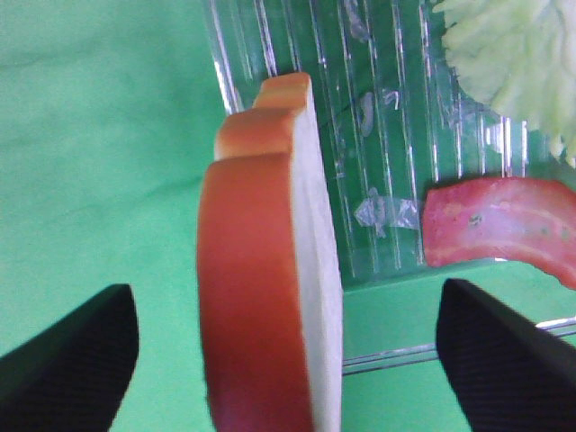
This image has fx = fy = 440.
The lettuce lies to the gripper's right.
Aiming the end effector at the lettuce requires, in the camera image, a move up.
Ignoring sideways offset, the lettuce is ahead of the fingertips along the approach axis by 8.8 cm.
